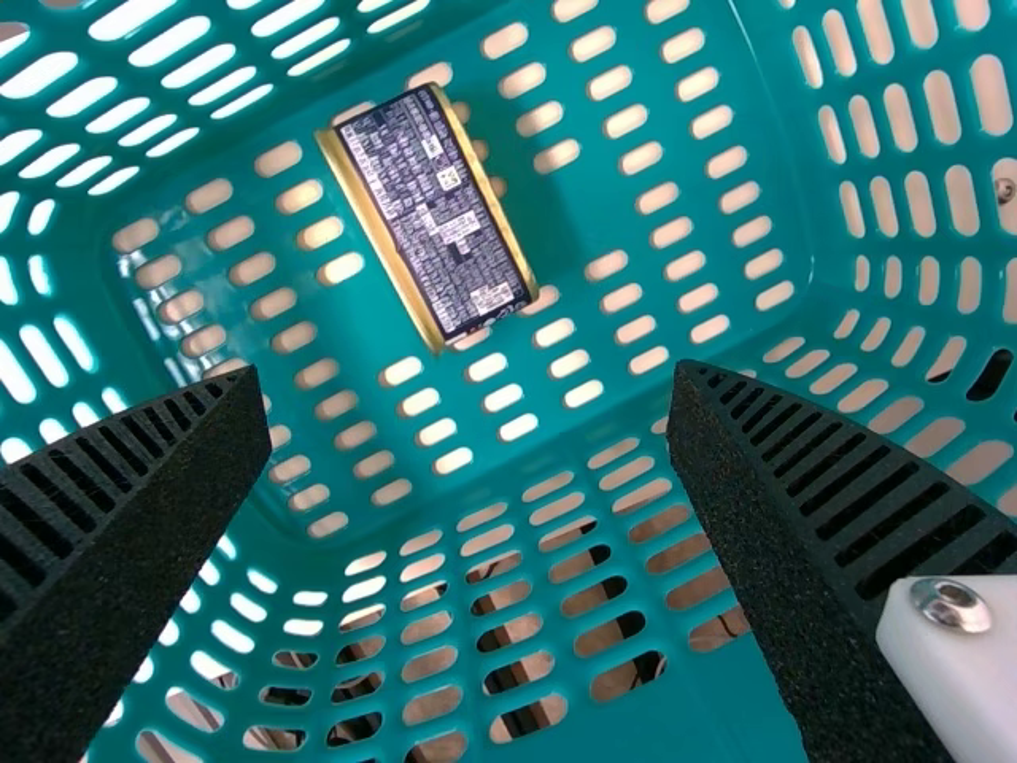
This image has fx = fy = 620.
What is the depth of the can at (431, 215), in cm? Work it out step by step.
Actual size ≈ 8.9 cm
Edge pixels: (375, 107), (487, 321)
Size in pixels = √((487 - 375)² + (321 - 107)²) = 242 px
Distance from the camera = focal length × actual size / size in pixels = 620 × 8.9 / 242 = 22.8 cm
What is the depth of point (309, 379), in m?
0.296
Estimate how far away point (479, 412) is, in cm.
30.9
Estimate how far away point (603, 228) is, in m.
0.293
